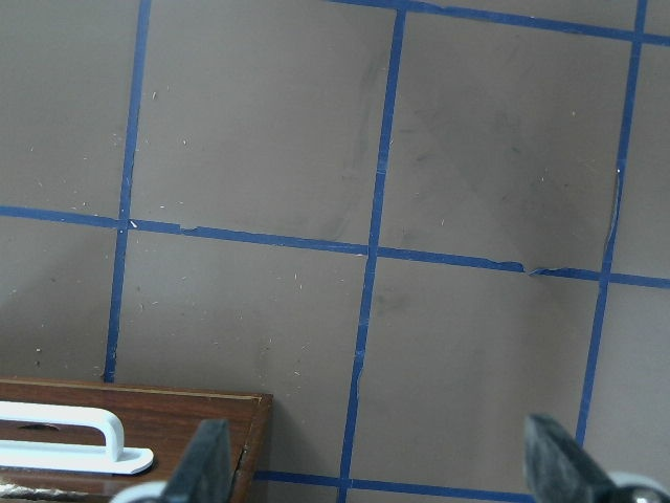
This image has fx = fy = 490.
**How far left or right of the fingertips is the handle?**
19cm to the left, roughly.

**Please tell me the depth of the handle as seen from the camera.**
Roughly 36cm.

